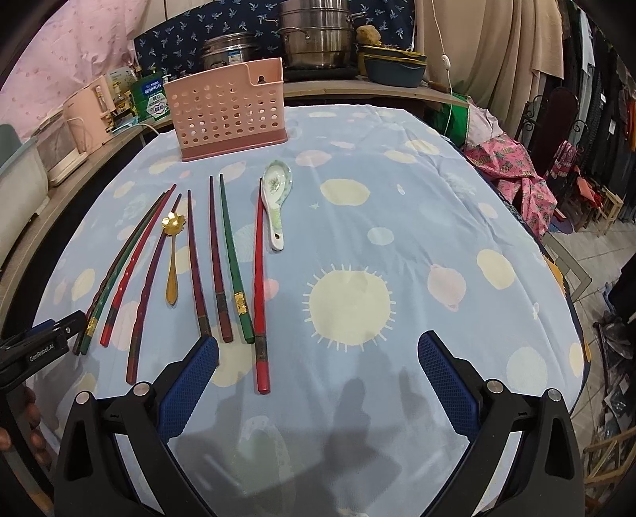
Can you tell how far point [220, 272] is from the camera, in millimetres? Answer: Roughly 195 millimetres
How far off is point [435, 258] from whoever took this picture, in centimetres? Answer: Roughly 19.8 centimetres
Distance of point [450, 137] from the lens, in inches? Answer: Roughly 30.3 inches
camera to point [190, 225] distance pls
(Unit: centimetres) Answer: Roughly 23.4 centimetres
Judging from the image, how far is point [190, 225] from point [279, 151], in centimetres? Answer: Roughly 17.3 centimetres
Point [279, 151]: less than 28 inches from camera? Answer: Yes
